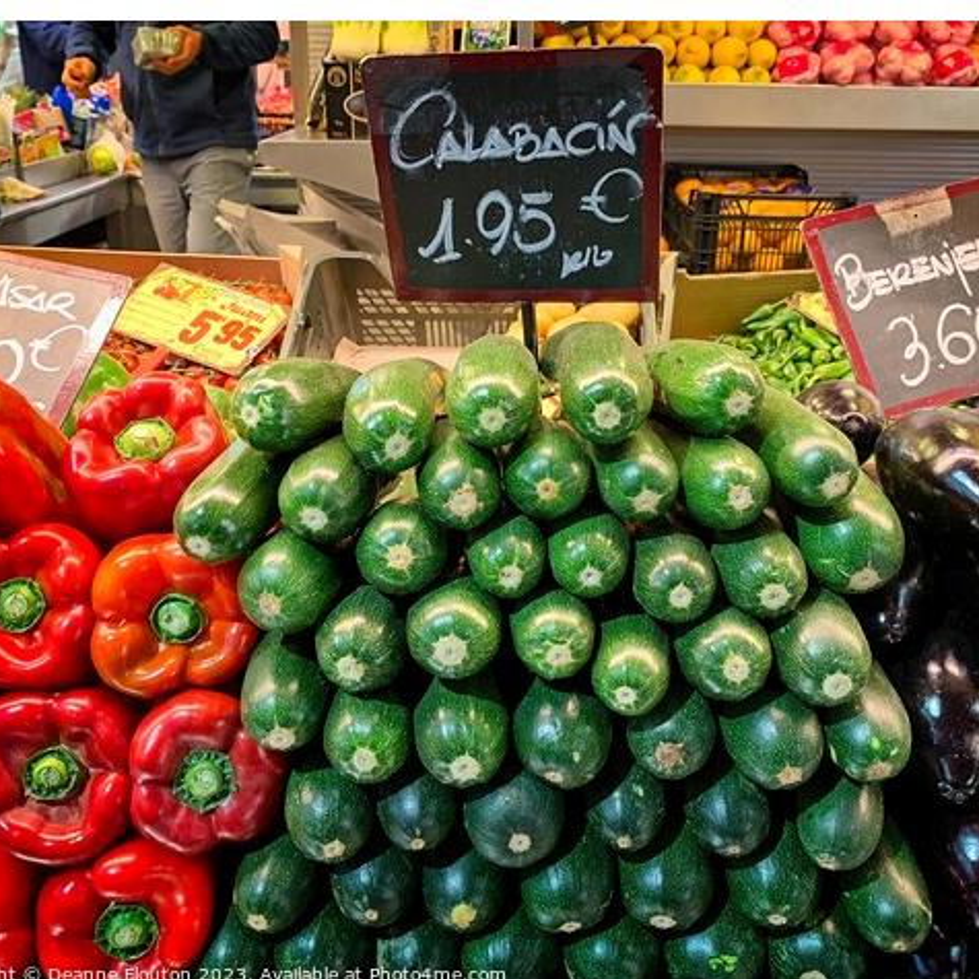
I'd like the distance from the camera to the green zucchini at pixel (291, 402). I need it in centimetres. 84.2
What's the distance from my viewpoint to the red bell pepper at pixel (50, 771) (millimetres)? 882
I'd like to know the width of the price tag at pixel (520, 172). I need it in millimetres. 181
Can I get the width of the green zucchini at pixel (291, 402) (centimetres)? 5.2
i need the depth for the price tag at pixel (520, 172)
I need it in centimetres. 92.5
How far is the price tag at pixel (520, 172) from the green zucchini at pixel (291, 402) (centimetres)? 21.5
